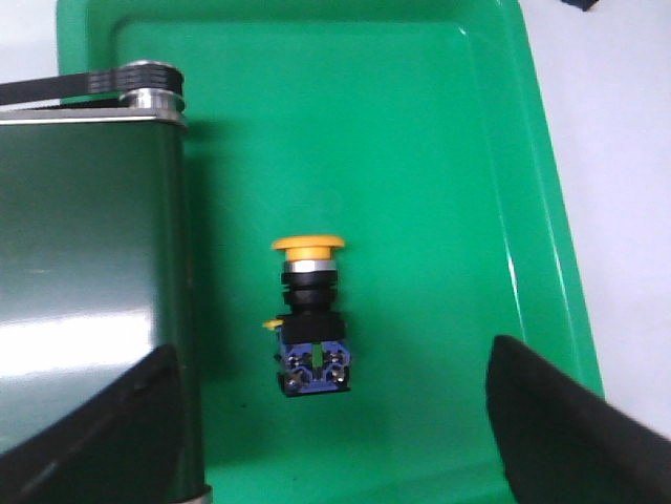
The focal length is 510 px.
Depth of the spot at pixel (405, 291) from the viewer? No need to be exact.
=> ~299mm
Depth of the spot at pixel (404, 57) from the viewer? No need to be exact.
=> ~329mm
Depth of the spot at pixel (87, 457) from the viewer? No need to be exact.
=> ~72mm
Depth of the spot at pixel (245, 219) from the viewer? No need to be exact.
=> ~284mm
